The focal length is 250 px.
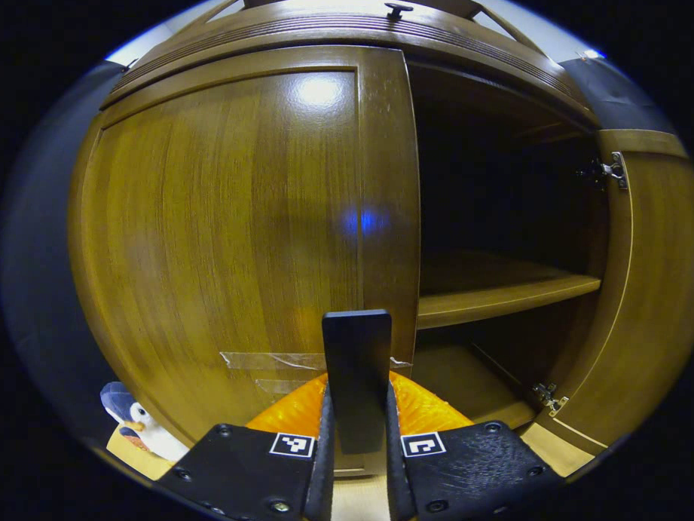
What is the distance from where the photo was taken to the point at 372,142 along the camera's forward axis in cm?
11.1

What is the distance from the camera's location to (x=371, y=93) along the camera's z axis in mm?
103

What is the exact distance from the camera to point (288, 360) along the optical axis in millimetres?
134

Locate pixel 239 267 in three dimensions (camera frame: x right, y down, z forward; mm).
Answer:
(-57, 4, 119)

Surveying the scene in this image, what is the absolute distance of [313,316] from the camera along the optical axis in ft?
0.422

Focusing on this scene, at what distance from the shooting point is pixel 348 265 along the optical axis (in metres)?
0.124

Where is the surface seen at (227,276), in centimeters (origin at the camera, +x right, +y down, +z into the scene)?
(-6.5, 0.9, 11.9)

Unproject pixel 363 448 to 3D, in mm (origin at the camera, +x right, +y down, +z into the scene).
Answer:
(8, 147, 117)

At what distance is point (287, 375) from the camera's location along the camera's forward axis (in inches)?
5.37

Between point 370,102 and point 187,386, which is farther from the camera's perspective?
point 187,386

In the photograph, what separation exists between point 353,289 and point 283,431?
87 mm

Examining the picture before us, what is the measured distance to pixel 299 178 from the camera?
11.2 cm

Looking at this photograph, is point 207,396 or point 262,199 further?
point 207,396

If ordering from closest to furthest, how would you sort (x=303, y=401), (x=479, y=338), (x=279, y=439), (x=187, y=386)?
(x=279, y=439) < (x=303, y=401) < (x=187, y=386) < (x=479, y=338)

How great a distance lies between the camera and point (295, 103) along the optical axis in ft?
0.335

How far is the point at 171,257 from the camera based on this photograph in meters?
0.112

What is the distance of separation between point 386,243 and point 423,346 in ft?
1.474

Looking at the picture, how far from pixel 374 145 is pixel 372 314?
0.094 m

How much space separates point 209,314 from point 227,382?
0.063 metres

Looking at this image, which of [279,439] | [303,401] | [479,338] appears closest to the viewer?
[279,439]

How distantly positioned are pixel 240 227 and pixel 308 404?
10.6 cm

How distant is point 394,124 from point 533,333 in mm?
377

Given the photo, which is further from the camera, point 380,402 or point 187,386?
point 187,386
